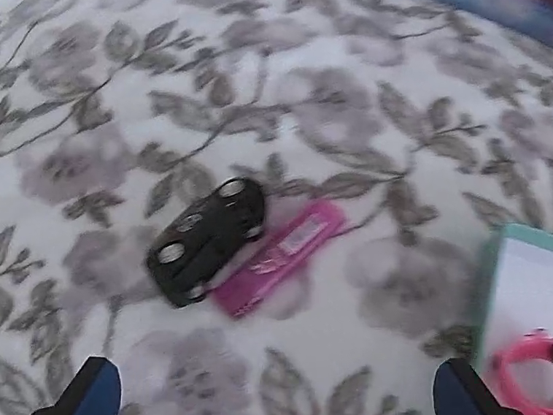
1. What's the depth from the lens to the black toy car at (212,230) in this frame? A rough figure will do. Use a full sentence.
Along the camera's viewing axis, the black toy car at (212,230) is 21 cm out.
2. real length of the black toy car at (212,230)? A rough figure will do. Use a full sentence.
The true length of the black toy car at (212,230), not its pixel size, is 7 cm.
